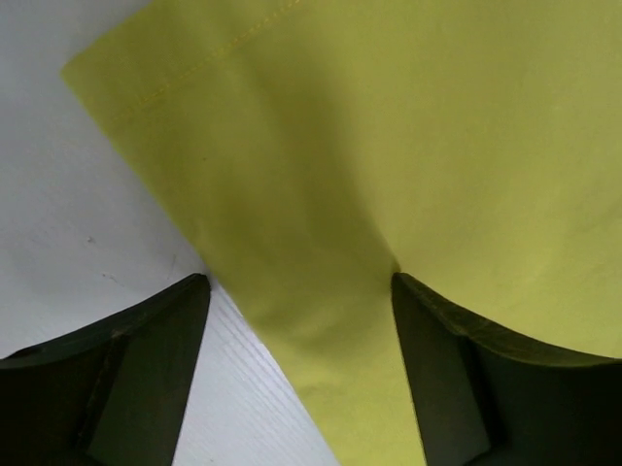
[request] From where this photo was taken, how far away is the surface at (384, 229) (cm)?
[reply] I'd estimate 14.6 centimeters.
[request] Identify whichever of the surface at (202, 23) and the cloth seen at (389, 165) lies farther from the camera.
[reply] It's the cloth seen at (389, 165).
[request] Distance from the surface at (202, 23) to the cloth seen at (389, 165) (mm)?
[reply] Straight line: 76 millimeters.
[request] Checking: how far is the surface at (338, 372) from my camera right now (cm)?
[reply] Roughly 17.5 centimeters.
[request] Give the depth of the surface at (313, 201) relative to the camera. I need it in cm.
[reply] About 14.0 centimeters from the camera.
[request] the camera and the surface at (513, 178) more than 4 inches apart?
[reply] yes
